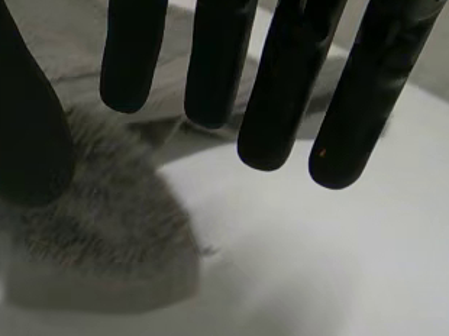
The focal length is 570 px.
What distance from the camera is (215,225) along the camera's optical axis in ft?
0.754

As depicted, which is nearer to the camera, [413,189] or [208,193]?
[208,193]

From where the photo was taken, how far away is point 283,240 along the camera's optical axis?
0.790 feet

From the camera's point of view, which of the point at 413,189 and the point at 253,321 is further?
the point at 413,189

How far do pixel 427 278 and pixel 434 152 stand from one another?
7.83 inches

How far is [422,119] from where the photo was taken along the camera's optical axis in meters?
0.524

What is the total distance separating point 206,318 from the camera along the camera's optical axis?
179mm

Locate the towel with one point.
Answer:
[99,240]

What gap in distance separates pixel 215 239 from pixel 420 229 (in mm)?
136

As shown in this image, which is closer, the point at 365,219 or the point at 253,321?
the point at 253,321

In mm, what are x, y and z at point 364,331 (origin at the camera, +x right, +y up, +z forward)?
(50, -59, 211)

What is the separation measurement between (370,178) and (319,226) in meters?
0.089

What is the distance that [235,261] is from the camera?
0.700 ft

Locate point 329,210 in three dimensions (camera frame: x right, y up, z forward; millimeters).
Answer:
(49, -21, 284)

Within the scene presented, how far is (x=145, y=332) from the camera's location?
161 millimetres

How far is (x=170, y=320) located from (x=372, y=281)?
107 millimetres

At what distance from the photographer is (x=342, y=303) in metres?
0.220

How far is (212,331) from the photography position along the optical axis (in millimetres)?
175
